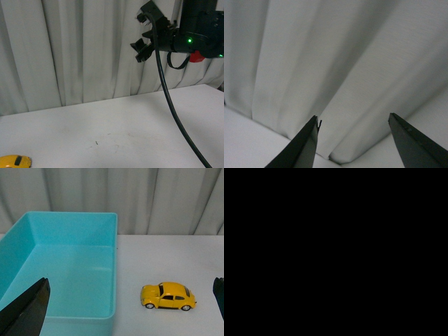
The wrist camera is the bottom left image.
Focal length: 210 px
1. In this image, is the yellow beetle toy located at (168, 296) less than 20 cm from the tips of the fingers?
no
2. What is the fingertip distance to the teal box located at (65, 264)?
0.429 m
